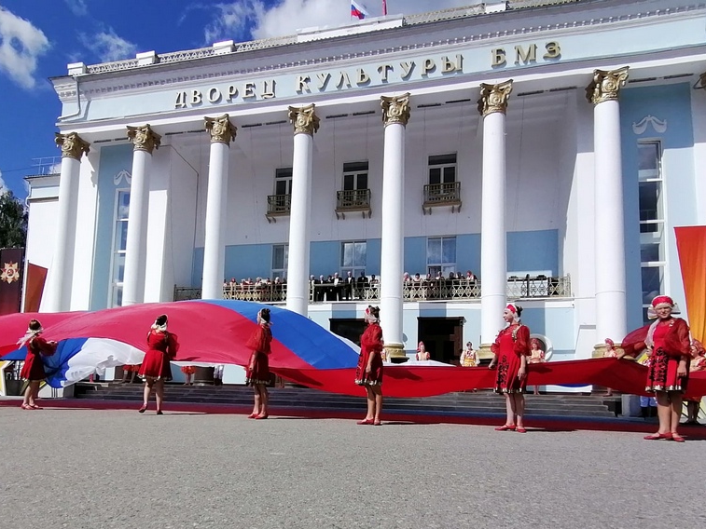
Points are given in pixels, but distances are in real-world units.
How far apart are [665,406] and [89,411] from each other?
9.45 meters

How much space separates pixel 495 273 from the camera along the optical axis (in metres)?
20.7

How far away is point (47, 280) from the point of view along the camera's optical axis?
1017 inches

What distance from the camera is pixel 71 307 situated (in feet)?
84.7

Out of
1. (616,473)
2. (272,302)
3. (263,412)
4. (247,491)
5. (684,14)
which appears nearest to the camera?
(247,491)

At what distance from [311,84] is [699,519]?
21949 mm

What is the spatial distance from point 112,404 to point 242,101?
45.2 feet

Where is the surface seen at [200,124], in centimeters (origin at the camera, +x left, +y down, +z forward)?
(607, -560, 2503)

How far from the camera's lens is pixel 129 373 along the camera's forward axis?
20.1 metres

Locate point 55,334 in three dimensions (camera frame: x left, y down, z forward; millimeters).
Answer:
(6166, 1461, 12794)

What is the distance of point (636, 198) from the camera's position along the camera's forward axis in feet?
70.8

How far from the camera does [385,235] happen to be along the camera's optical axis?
21960mm

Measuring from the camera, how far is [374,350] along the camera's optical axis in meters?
9.89

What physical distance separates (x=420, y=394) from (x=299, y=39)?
17884 mm

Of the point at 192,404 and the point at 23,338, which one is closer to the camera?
the point at 23,338

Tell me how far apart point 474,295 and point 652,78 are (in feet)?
30.4

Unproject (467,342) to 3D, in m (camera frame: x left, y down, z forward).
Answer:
(-3.98, 2.72, 22.55)

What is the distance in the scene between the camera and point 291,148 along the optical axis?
1098 inches

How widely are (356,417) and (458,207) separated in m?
15.5

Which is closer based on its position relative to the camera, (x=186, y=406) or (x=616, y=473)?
(x=616, y=473)

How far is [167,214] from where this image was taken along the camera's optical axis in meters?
25.9

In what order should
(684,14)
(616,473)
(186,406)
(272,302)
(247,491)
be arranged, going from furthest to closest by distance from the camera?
(272,302), (684,14), (186,406), (616,473), (247,491)

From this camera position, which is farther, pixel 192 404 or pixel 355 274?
pixel 355 274
